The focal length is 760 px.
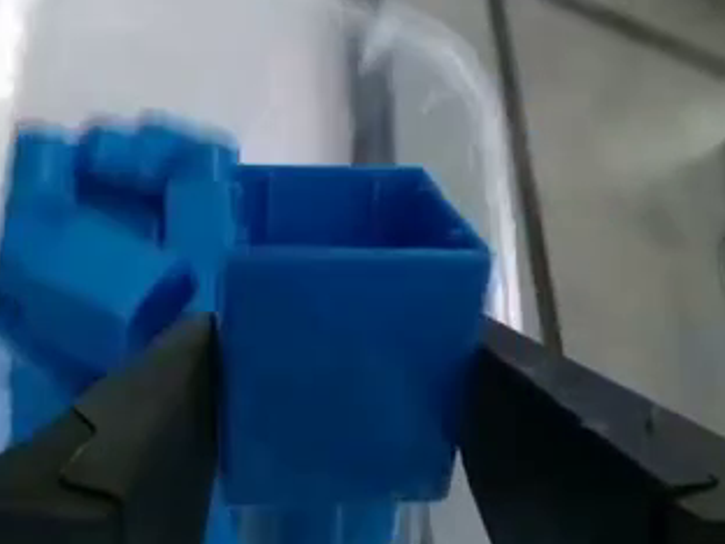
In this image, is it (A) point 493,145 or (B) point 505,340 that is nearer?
(B) point 505,340

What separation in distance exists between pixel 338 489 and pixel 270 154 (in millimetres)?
338

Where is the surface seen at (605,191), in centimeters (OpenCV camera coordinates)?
(66.9, -22.9, 222.0)

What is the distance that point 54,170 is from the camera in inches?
10.53

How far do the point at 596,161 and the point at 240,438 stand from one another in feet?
7.422

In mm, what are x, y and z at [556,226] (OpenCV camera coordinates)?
(490, -120, 2031)

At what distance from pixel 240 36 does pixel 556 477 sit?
1.300 feet

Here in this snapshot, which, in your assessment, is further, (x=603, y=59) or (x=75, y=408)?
(x=603, y=59)

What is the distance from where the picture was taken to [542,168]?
2.064 metres

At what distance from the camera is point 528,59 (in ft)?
7.107

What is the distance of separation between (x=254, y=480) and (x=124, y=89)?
1.044ft

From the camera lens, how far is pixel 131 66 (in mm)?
377

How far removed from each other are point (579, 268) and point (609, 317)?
5.86 inches

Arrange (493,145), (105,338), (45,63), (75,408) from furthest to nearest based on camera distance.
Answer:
(45,63) → (493,145) → (105,338) → (75,408)

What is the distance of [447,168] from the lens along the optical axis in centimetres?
30.8

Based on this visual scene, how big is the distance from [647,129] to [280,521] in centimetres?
255.6

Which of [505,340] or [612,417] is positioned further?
[505,340]

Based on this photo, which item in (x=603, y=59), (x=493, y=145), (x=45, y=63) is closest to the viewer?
(x=493, y=145)

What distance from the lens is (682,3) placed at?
9.463ft

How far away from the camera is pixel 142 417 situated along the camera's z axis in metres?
0.071

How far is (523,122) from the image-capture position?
2071 mm

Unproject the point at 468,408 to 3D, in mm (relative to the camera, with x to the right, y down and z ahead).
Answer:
(13, 17, 99)

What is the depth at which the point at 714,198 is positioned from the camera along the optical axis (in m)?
2.589
